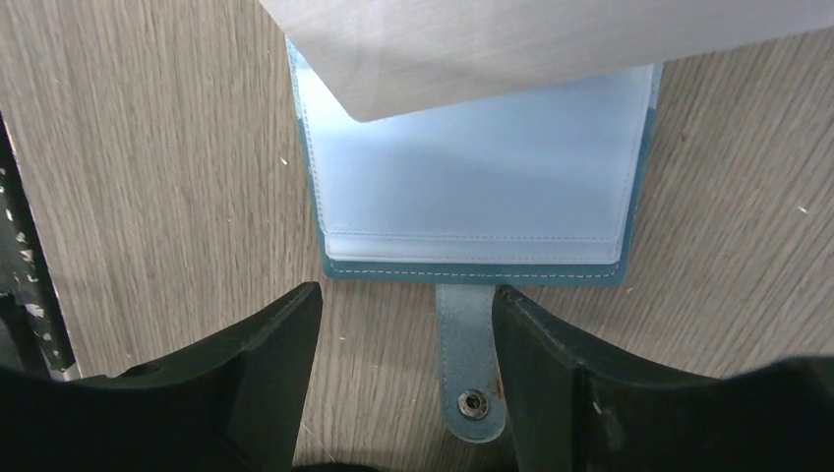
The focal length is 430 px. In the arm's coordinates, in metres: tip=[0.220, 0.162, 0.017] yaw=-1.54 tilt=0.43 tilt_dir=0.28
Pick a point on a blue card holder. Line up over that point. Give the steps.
Blue card holder: pixel (473, 192)
Going straight down, the gripper lands at: (406, 277)
Error right in the picture: about 0.022 m
Error up in the picture: about 0.039 m
Picture right, in the arm's axes = (cos(yaw), sin(yaw)) = (cos(-1.54), sin(-1.54)) = (0.031, -1.000)
Picture up, in the arm's axes = (-sin(yaw), cos(yaw)) = (1.000, 0.031)
Move = error right * picture right + error up * picture up = 0.022 * (0.031, -1.000) + 0.039 * (1.000, 0.031) = (0.040, -0.021) m
Goal = tip + move = (0.220, 0.162) + (0.040, -0.021) = (0.260, 0.141) m
Distance to move = sqrt(0.040^2 + (-0.021)^2) = 0.045 m
Lined up to begin with (within 0.02 m)? 0.045 >= 0.02, so no
